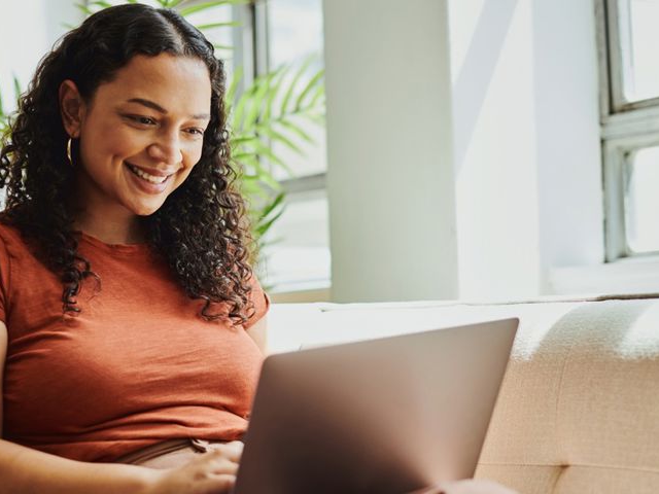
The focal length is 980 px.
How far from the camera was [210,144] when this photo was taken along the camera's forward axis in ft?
5.42

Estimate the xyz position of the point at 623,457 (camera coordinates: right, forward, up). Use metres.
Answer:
(0.33, 1.14, -0.24)

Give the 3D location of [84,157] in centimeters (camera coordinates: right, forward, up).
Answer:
(-37, 145, 13)

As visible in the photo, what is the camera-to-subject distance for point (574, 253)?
2030 millimetres

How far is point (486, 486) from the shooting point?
978 mm

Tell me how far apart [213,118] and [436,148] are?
1.64 ft

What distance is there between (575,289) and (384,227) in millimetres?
395

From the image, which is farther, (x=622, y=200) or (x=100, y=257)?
(x=622, y=200)

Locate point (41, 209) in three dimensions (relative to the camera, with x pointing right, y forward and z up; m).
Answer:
(-0.42, 1.41, 0.05)

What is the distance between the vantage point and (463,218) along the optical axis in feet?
6.25

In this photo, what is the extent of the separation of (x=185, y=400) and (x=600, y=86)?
126 cm

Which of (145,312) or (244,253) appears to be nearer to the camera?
(145,312)

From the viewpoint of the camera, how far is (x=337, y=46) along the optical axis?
2139 mm

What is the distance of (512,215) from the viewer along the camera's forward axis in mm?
1953

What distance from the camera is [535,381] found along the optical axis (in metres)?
1.26

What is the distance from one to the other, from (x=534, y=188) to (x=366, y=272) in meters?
0.38

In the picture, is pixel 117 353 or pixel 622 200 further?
pixel 622 200

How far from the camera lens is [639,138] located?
6.81ft

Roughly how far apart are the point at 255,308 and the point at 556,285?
68 cm

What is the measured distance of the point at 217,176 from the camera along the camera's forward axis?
65.5 inches

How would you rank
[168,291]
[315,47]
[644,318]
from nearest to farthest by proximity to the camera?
[644,318] → [168,291] → [315,47]

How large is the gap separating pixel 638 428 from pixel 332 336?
0.55 metres

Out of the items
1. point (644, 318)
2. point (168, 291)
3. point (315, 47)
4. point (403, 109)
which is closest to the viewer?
point (644, 318)
